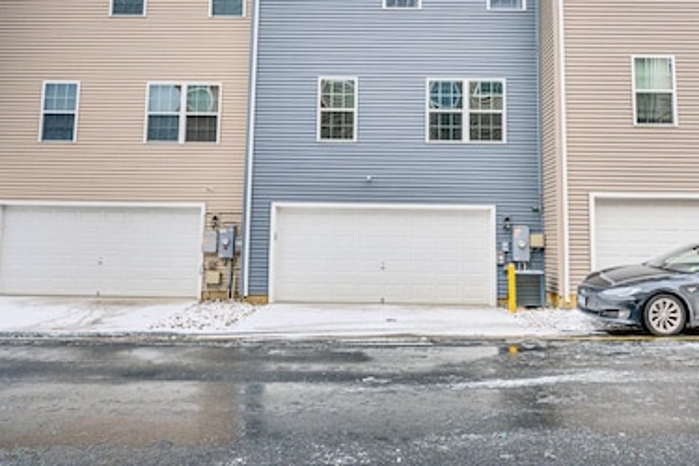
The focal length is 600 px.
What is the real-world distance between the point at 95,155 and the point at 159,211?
1.96m

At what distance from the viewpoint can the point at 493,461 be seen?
397 centimetres

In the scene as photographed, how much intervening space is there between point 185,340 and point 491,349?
4.55 meters

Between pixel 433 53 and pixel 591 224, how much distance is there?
16.9 ft

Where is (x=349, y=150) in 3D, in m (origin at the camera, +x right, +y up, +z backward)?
(0.02, 1.89, -13.44)

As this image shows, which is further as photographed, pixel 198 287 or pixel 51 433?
pixel 198 287

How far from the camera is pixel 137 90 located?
1419 centimetres

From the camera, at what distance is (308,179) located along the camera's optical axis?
44.4 ft

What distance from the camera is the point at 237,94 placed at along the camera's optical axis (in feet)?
45.8

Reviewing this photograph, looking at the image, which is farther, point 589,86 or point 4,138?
point 4,138

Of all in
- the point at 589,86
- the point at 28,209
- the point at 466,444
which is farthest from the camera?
the point at 28,209

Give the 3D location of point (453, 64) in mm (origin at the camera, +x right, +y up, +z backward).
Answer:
(2380, 3846, -13235)

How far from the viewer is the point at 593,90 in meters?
12.0

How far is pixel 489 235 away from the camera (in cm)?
1308

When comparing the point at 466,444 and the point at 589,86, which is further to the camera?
the point at 589,86

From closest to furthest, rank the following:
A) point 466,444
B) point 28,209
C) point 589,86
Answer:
point 466,444 < point 589,86 < point 28,209

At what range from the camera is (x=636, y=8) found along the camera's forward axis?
474 inches

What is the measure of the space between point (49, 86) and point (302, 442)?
42.6 feet

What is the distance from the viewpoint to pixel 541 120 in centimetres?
1296

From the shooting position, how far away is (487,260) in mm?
13076

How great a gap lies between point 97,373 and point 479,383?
13.8ft

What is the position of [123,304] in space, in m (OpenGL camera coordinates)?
(-4.71, -1.46, -13.28)

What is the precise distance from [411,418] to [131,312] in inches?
337
